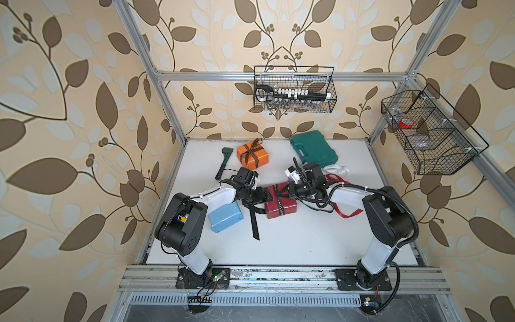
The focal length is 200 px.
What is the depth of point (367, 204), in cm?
50.3
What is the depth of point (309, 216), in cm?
91.5
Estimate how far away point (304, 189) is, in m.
0.800
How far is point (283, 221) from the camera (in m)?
0.904
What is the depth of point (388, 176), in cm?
110.3
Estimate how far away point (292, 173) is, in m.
0.866
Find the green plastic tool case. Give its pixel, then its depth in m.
(312, 146), 1.132 m
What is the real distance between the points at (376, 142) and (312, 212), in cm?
65.9
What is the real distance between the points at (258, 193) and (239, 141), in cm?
48.6
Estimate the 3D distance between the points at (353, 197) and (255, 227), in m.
0.472
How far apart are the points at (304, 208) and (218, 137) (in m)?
0.692
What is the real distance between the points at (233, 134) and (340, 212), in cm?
75.0
